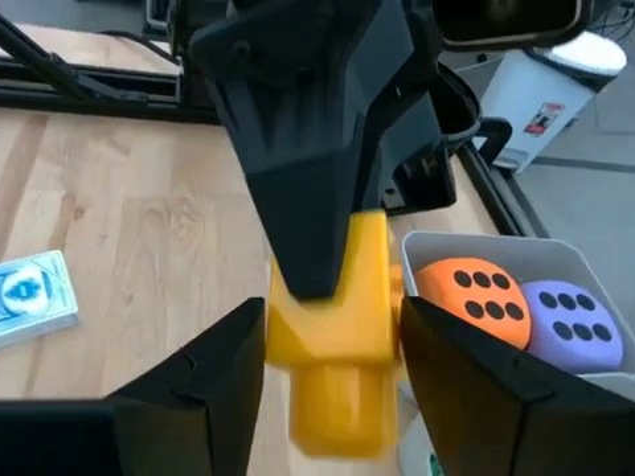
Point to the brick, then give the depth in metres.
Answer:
[332,331], 0.103 metres

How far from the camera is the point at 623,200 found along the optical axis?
231.2 centimetres

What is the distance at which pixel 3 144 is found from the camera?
432 mm

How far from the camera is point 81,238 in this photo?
387 millimetres

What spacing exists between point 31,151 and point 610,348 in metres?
0.58

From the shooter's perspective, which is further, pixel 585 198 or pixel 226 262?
pixel 585 198

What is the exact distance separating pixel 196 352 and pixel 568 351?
0.36 metres

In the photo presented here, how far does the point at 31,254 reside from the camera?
0.36 meters

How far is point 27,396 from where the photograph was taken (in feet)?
0.97

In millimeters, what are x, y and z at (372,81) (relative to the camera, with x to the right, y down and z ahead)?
(15, -43, 119)

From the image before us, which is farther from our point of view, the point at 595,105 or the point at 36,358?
the point at 595,105

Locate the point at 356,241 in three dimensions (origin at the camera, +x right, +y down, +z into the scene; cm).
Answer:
(1.0, 0.1, 11.0)

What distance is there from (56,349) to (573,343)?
0.41 meters

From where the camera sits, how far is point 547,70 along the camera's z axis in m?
1.76

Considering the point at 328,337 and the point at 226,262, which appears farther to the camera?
the point at 226,262

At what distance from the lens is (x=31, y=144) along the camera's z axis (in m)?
0.44

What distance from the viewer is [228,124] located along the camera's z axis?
0.401 feet

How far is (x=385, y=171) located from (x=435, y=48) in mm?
47
